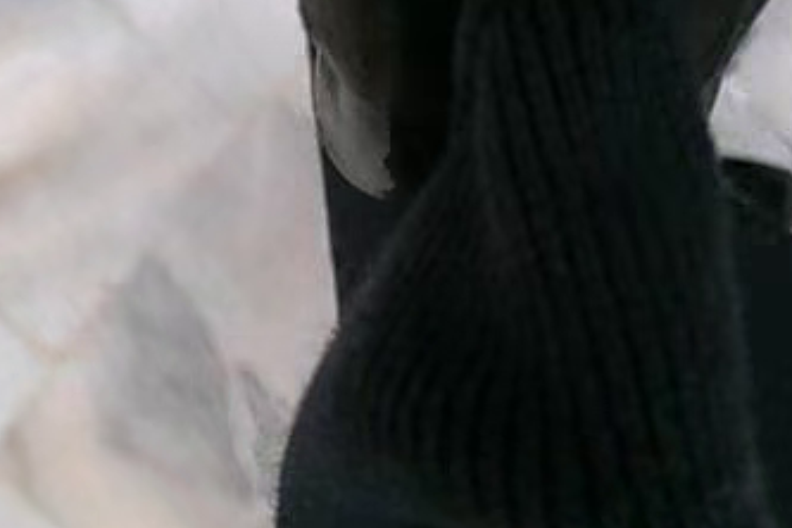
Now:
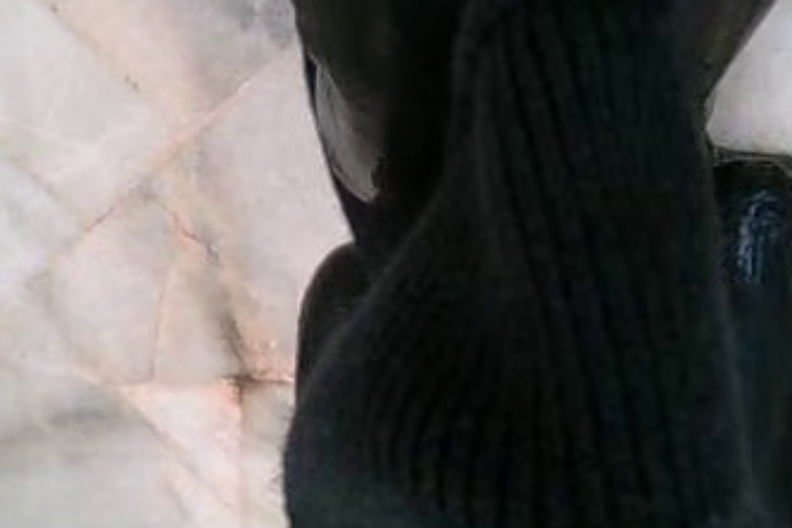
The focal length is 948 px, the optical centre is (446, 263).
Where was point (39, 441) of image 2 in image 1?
out of view
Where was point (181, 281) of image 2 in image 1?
out of view
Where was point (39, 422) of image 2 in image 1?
out of view
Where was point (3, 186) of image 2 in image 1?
out of view
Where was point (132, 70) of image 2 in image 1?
out of view
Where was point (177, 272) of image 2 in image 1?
out of view
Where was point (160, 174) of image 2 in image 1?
out of view
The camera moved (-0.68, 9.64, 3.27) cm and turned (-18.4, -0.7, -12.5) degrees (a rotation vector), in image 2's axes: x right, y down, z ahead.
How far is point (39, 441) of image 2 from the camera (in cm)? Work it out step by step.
Match in image 1: out of view, so can't triangulate
Depth by eye ≈ 95.6 cm
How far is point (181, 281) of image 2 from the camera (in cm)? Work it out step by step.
Match in image 1: out of view, so can't triangulate
Depth by eye ≈ 87.7 cm
